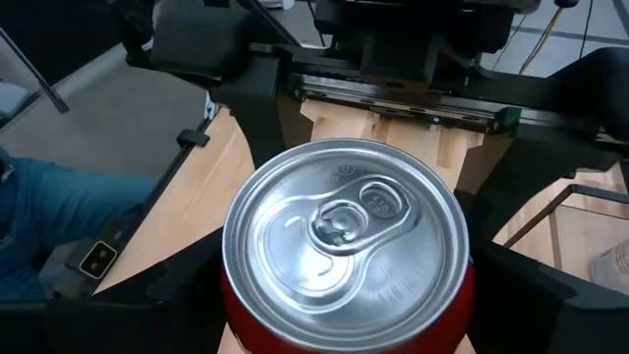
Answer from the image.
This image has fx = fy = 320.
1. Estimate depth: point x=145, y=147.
1.834 m.
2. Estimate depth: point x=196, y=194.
0.531 m.
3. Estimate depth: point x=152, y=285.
0.063 m.
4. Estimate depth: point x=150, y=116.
1.994 m.
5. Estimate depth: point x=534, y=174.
0.102 m.
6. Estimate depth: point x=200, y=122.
0.632 m.
